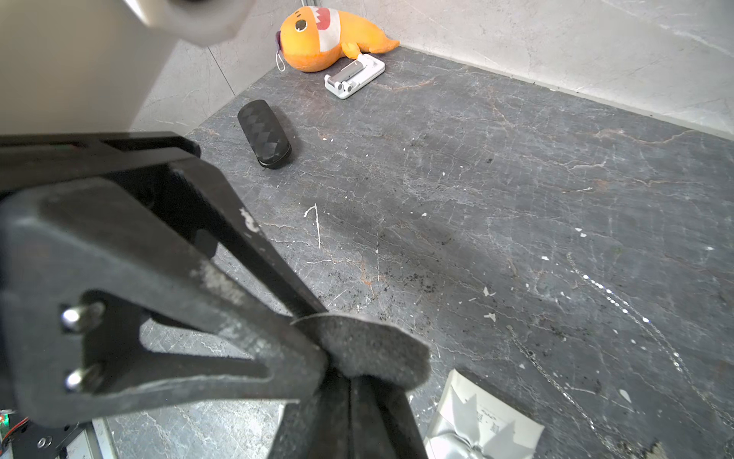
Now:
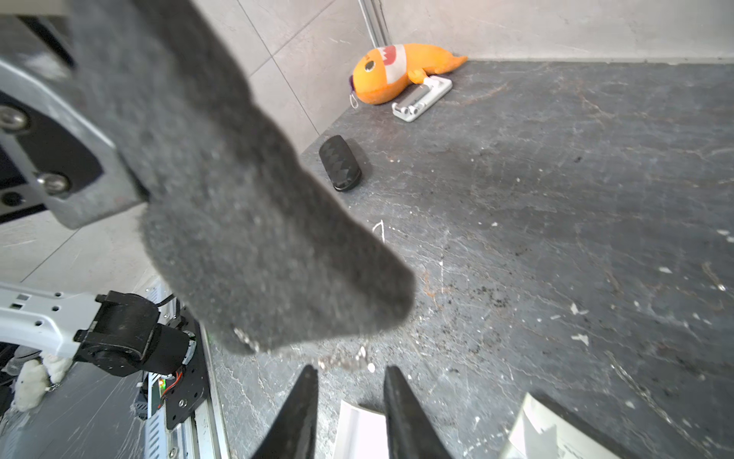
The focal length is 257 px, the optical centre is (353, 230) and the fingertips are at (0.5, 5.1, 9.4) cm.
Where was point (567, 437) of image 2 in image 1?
[483, 402]
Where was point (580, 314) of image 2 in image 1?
[490, 296]
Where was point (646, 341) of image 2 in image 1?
[533, 315]
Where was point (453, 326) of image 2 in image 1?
[389, 312]
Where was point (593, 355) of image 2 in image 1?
[498, 329]
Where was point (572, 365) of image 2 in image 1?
[484, 339]
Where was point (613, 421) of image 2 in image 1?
[511, 381]
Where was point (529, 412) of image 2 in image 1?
[455, 386]
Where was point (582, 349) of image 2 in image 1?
[491, 325]
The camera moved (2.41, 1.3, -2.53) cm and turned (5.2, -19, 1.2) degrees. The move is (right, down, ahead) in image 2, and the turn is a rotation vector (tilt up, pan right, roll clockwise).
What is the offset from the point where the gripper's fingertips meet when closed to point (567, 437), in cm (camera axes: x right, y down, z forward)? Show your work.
Same point in image 1: (483, 402)
Lens distortion: small
Corrected for the turn = (483, 402) rotated by (-5.2, 19, -1.2) degrees = (643, 494)
Disparity in x = 643 - 567 = 76 px
Pixels from centre = 643 - 353 = 290 px
Depth = (focal length · move right - pixels from centre · move ahead) / disparity = (257 · 2.41 - 290 · (-2.53)) / 76 = (619.37 - (-733.7)) / 76 = 1353.07 / 76 = 17.8 cm
Right of the camera ≈ 14.9 cm
Down from the camera ≈ 13.4 cm
Offset = (right, down, depth) - fingertips = (14.9, 13.4, 17.8) - (0.5, 5.1, 9.4) = (14.4, 8.3, 8.4) cm
If I closed now, would that point be between the fingertips? no
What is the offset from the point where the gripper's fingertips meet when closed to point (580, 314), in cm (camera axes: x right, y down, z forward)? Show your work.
Same point in image 1: (490, 296)
Lens distortion: small
Corrected for the turn = (490, 296) rotated by (-5.2, 19, -1.2) degrees = (640, 341)
Disparity in x = 640 - 580 = 60 px
Pixels from centre = 640 - 353 = 287 px
Depth = (focal length · move right - pixels from centre · move ahead) / disparity = (257 · 2.41 - 287 · (-2.53)) / 60 = (619.37 - (-726.11)) / 60 = 1345.48 / 60 = 22.4 cm
Right of the camera ≈ 19.9 cm
Down from the camera ≈ 6.9 cm
Offset = (right, down, depth) - fingertips = (19.9, 6.9, 22.4) - (0.5, 5.1, 9.4) = (19.4, 1.8, 13.0) cm
If I closed now, would that point be between the fingertips? no
